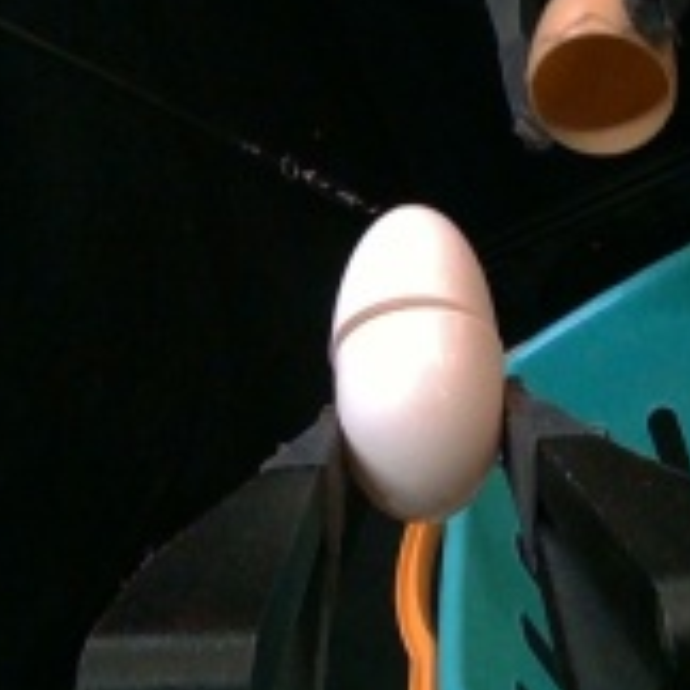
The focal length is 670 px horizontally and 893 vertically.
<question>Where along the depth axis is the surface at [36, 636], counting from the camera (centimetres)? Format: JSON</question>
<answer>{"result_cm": 39.3}</answer>
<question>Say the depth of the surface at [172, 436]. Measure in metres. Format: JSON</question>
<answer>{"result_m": 0.476}</answer>
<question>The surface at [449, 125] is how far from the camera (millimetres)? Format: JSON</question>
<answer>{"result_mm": 627}</answer>
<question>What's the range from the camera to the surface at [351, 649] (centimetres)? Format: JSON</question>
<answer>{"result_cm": 45.8}</answer>
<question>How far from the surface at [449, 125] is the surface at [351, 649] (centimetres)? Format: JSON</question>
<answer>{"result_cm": 36.8}</answer>
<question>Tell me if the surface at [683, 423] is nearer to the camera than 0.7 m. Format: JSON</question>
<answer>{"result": true}</answer>
